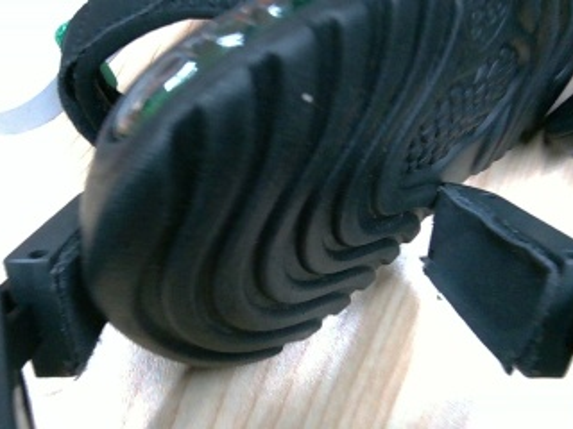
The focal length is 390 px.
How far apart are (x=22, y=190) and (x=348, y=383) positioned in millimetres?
111

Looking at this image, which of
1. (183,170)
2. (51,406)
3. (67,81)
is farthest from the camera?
(51,406)

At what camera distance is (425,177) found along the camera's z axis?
0.08 m

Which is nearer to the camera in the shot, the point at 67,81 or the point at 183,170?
the point at 183,170

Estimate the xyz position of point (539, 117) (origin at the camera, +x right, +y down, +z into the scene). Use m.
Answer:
(0.070, -0.027, 0.113)

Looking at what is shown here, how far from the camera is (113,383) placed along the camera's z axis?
0.318ft

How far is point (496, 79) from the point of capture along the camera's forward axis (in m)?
0.08

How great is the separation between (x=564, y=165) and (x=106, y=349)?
0.15 m

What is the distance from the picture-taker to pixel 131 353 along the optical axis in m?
0.10

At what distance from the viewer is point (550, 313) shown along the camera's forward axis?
0.206 feet

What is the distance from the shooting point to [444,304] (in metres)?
0.11

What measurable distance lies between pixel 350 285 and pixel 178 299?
4.1 centimetres

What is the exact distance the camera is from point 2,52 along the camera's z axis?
0.12 metres

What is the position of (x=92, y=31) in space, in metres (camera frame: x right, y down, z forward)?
(-0.033, -0.032, 0.064)

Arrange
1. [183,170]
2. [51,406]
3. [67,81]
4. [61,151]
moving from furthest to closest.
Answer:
1. [61,151]
2. [51,406]
3. [67,81]
4. [183,170]

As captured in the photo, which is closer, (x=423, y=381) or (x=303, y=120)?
(x=303, y=120)

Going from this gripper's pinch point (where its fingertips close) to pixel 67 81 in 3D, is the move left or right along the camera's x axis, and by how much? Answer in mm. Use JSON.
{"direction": "left", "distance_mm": 37}

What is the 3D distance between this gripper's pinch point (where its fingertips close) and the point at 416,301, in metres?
0.05

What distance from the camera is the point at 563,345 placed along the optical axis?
6.5cm

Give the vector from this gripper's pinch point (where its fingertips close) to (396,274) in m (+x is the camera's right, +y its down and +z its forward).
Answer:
(0.035, 0.022, 0.007)

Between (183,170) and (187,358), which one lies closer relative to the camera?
(183,170)

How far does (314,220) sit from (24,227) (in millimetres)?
94

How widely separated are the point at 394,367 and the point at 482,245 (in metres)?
0.05

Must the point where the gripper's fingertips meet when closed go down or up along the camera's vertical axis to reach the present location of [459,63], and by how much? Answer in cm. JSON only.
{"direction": "up", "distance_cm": 2.0}

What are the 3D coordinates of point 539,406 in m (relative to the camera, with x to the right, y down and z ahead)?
(0.065, 0.049, 0.104)

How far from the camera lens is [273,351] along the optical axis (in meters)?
0.10

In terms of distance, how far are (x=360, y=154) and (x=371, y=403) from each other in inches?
2.76
